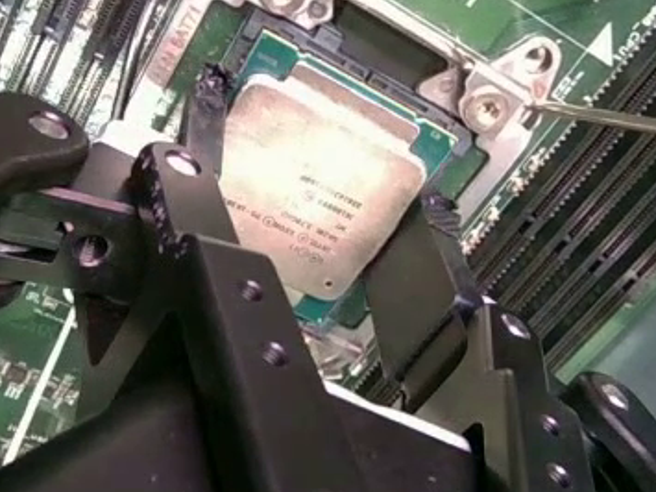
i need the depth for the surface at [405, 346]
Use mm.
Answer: 134 millimeters
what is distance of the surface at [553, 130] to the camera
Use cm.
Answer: 15.5 centimeters
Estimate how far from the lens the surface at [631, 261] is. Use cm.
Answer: 17.3 centimeters
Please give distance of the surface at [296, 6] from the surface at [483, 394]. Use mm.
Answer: 74 millimeters
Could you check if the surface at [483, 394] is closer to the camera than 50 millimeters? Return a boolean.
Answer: false
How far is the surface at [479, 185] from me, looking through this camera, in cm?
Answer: 15.9 centimeters
